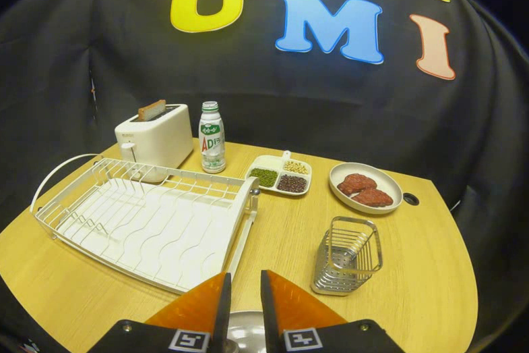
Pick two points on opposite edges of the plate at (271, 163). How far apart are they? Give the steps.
Physical size: about 16.4 cm
Edges: (250, 164), (311, 178)
Size in the image = sqrt((311 - 250)^2 + (178 - 164)^2) = 63 px
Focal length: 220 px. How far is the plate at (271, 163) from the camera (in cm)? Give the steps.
Depth = focal length * physical size / size in the image = 220 * 16.4 / 63 = 57.3 cm
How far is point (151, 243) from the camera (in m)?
0.351
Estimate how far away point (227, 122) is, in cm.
75.4
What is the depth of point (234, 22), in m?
0.518
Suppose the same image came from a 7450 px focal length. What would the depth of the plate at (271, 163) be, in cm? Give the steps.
Depth = focal length * physical size / size in the image = 7450 * 16.4 / 63 = 1939.4 cm
